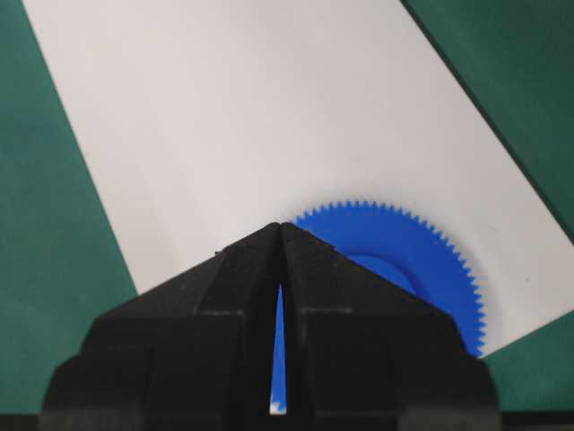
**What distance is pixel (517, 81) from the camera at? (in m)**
around 0.352 m

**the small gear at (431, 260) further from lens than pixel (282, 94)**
no

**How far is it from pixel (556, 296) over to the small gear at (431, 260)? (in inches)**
around 2.6 in

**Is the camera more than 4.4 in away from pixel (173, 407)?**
no

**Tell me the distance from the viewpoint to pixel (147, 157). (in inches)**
around 14.1 in

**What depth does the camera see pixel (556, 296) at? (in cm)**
around 30.2 cm

